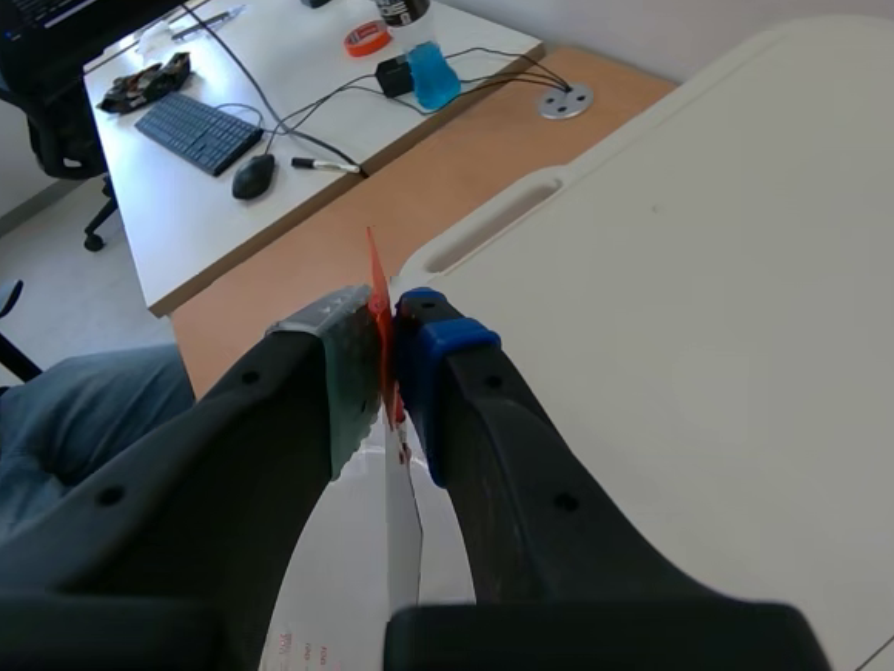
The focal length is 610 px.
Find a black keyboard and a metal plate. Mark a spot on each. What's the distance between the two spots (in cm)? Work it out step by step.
Black keyboard: at (198, 131), depth ~ 108.6 cm
Metal plate: at (557, 107), depth ~ 81.0 cm
Difference in the image plane ~ 60.1 cm
Depth difference = 108.6 - 81.0 = 27.6 cm
Total distance = sqrt(difference in the image plane**2 + depth difference**2) = sqrt(60.1**2 + 27.6**2) = 66.1 cm
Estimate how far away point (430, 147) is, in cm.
84.9
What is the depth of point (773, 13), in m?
0.588
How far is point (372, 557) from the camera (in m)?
0.215
